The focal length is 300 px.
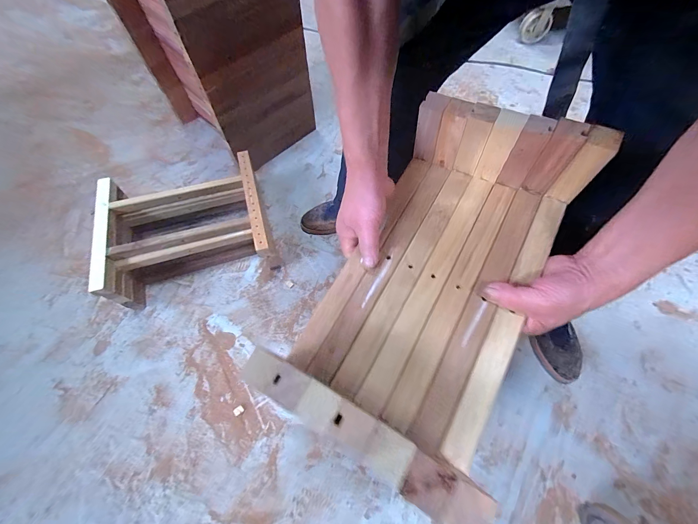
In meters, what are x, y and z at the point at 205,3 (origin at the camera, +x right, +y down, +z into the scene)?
(-0.276, -0.496, 0.575)

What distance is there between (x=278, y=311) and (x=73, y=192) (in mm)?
782

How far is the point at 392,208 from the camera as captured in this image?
40.9 centimetres

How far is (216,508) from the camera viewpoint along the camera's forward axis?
1.943 feet

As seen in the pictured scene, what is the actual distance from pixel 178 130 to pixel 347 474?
1.159 m

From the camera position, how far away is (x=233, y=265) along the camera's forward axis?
33.00 inches

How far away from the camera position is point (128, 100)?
1169 mm

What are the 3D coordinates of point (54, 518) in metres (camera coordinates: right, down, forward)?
(-0.557, 0.485, 0.568)

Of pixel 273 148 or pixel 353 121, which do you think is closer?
pixel 353 121

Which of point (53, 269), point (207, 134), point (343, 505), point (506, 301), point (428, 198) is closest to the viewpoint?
point (506, 301)

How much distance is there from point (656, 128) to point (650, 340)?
2.110 ft

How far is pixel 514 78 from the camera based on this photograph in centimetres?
122.5

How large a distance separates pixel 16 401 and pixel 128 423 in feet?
0.821

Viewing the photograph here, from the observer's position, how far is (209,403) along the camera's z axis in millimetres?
683

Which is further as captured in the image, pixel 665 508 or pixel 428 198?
pixel 665 508

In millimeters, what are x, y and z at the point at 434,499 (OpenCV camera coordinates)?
(56, 156, 197)

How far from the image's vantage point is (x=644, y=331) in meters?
0.782

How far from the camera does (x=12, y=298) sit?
768mm

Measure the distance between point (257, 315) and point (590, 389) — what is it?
32.82 inches

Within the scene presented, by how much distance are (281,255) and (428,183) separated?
0.532 m

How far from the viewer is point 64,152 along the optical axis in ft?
3.045

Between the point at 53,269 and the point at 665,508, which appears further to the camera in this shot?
the point at 53,269

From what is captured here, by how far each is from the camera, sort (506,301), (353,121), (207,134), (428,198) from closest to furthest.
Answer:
1. (506,301)
2. (353,121)
3. (428,198)
4. (207,134)
